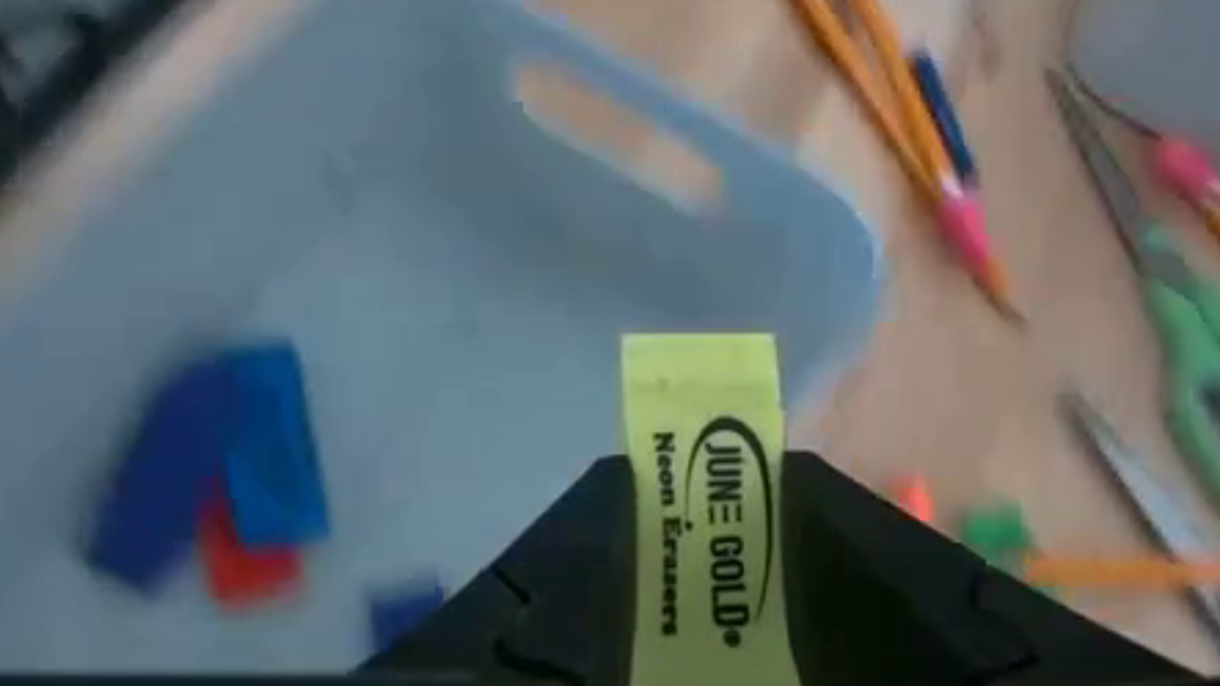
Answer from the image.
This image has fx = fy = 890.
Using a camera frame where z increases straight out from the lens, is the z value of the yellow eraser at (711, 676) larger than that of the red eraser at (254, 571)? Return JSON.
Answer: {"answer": "no"}
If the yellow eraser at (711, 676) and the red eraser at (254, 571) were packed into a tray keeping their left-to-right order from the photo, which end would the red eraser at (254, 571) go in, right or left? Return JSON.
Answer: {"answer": "left"}
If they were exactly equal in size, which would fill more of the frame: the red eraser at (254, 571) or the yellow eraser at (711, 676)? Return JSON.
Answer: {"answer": "the yellow eraser"}
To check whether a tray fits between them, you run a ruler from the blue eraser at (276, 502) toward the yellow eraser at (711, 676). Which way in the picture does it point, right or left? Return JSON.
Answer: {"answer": "right"}
